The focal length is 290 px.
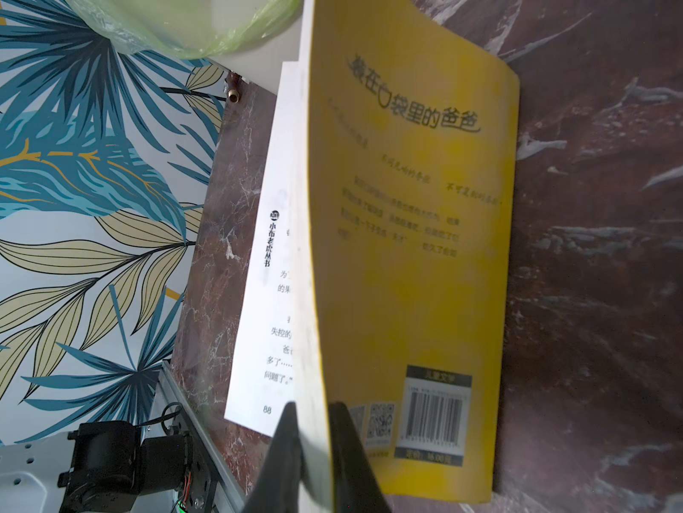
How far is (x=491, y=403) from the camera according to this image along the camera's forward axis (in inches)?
5.98

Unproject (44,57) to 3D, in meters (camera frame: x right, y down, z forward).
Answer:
(-0.580, -0.361, 0.499)

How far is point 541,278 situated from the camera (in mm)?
155

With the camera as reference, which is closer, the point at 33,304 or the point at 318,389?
the point at 318,389

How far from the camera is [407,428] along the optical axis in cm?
13.1

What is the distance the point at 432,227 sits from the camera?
14.0 centimetres

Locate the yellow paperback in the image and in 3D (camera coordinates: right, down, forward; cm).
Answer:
(412, 249), at (3.1, -0.3, 13.2)

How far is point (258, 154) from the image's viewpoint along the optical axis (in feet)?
1.51

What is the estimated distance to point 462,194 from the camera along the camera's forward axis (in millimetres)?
150

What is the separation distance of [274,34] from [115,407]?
2.458ft

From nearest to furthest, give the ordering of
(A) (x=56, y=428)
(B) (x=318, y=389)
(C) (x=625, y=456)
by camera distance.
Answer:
(B) (x=318, y=389) < (C) (x=625, y=456) < (A) (x=56, y=428)

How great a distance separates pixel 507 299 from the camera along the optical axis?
6.47 inches

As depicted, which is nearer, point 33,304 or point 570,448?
point 570,448

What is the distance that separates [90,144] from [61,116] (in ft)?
0.21

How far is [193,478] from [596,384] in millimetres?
455

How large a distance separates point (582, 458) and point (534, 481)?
2.3 centimetres

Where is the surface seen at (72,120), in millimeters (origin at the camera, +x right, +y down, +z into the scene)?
(-548, -258, 529)

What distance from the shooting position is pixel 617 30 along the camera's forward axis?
0.15 m
